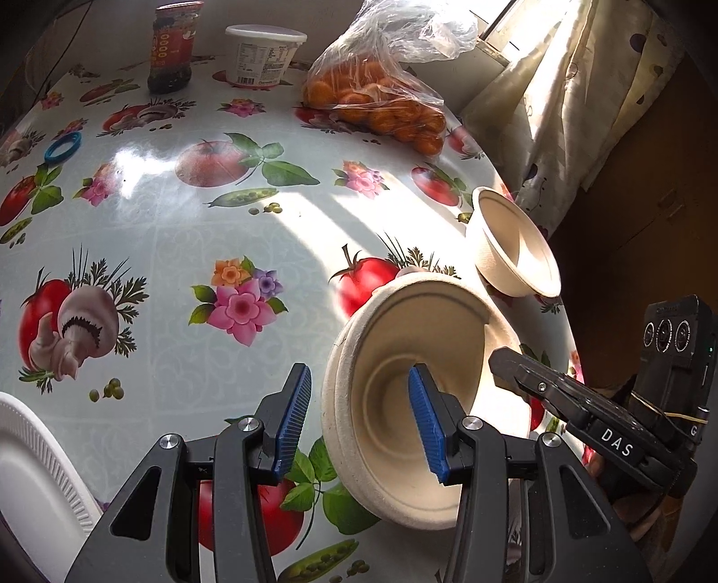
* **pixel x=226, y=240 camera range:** 169 mm.
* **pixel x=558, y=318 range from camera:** 284 mm.
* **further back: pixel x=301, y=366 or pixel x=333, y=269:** Pixel x=333, y=269.
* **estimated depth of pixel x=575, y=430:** 95 mm.
